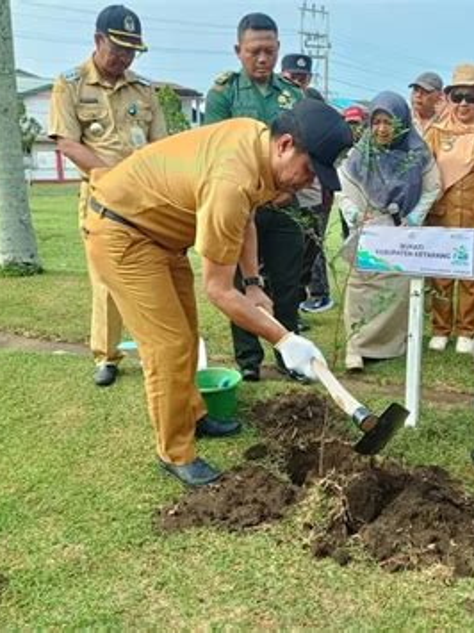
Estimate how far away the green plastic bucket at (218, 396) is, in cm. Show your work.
Opposite edges: (220, 366), (220, 418)
Actual span ≈ 27.6 cm
Span in pixels = 418 - 366 = 52 px
Focal length ≈ 710 px
Depth = focal length · actual span / span in pixels = 710 · 27.6 / 52 = 376.8 cm
